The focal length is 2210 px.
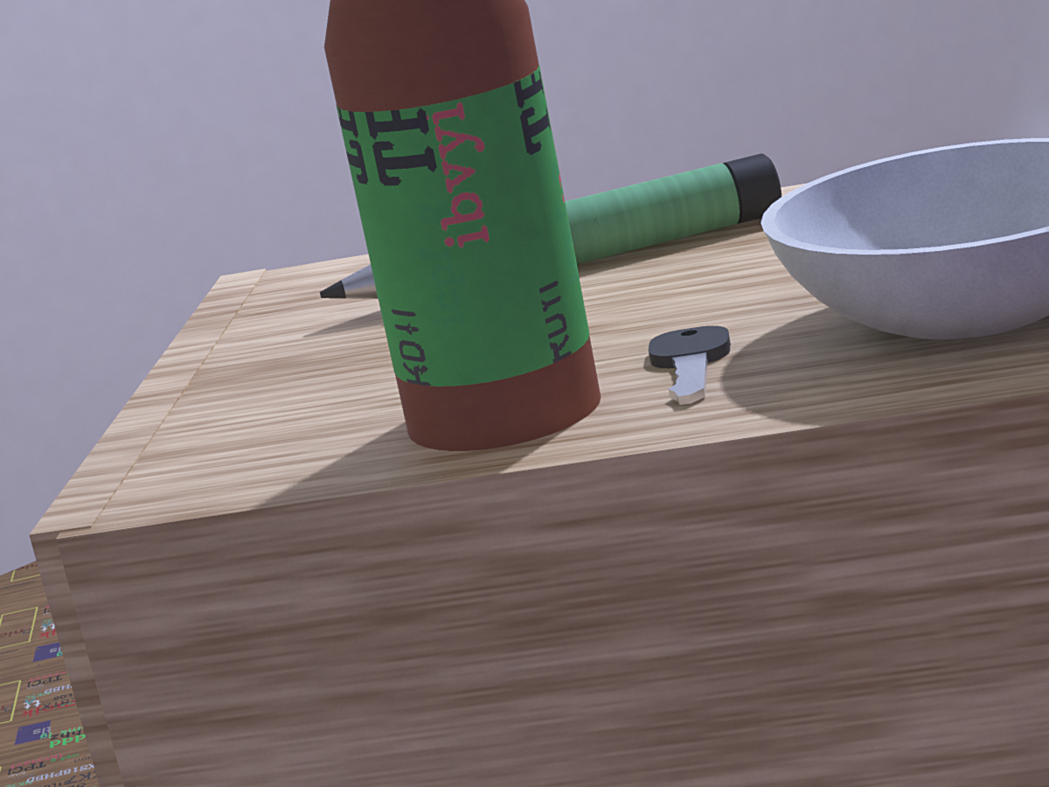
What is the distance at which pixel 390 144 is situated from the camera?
45.5 cm

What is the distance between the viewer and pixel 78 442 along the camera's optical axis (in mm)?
3965

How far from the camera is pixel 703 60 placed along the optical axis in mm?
4689

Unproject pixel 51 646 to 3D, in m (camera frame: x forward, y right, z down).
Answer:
(3.564, -0.762, 0.407)

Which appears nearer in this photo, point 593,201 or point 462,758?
point 462,758

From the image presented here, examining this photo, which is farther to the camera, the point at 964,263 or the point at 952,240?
the point at 952,240

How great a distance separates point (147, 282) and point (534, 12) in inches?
38.87

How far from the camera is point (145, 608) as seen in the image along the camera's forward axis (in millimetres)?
475

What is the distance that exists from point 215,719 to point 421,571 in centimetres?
5.9

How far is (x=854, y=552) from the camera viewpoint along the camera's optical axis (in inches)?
18.01

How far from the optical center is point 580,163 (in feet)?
14.884

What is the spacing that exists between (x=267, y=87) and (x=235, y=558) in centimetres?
368.6

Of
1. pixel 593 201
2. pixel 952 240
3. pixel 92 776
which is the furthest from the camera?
pixel 92 776

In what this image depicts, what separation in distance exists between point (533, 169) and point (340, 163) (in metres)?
3.774

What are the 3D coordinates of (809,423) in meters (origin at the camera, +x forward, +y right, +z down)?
(0.452, 0.058, 0.006)

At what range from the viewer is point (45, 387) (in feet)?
12.831

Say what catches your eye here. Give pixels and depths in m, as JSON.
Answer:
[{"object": "bowl", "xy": [920, 218], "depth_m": 0.529}]

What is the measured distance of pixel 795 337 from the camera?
50.6 cm
